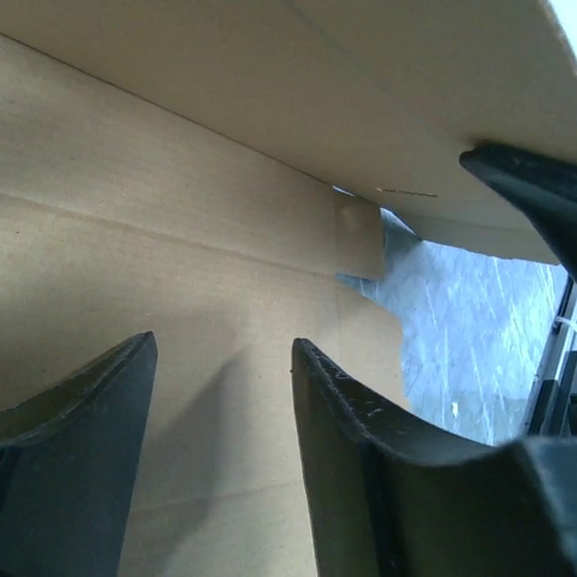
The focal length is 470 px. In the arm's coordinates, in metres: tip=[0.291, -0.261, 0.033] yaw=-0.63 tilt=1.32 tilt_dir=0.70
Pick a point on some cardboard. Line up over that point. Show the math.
Cardboard: pixel (367, 95)
Where the gripper would land: (180, 357)
Gap right in the picture ≈ -0.007 m (measured parallel to the ground, though from here the point appears right of the landing spot)
Gap up in the picture ≈ 0.053 m
Picture right, in the arm's axes = (cos(yaw), sin(yaw)) = (cos(-0.63), sin(-0.63)) = (0.808, -0.589)
Picture up, in the arm's axes = (-sin(yaw), cos(yaw)) = (0.589, 0.808)
Move = gap right · picture right + gap up · picture up = -0.007 · (0.808, -0.589) + 0.053 · (0.589, 0.808) = (0.026, 0.047) m
Target = tip + move = (0.291, -0.261) + (0.026, 0.047) = (0.317, -0.214) m
Length of the move = √(0.026² + 0.047²) = 0.054 m
Lined up already (within 0.02 m)? 0.054 ≥ 0.02, so no
